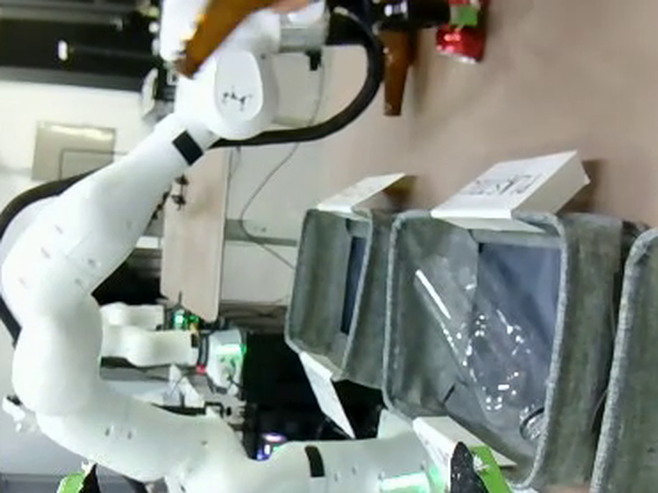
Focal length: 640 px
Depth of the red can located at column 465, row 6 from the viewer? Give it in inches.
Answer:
The red can located at column 465, row 6 appears at a camera distance of 28.4 in.
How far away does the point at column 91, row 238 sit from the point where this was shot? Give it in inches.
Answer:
The point at column 91, row 238 lies at roughly 25.0 in from the camera.
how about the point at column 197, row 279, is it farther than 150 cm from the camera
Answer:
Yes
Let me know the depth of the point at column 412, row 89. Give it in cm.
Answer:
In this image, the depth of the point at column 412, row 89 is roughly 89.8 cm.
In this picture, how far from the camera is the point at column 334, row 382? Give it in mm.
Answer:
The point at column 334, row 382 appears at a camera distance of 842 mm.
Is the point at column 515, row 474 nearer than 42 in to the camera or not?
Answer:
Yes
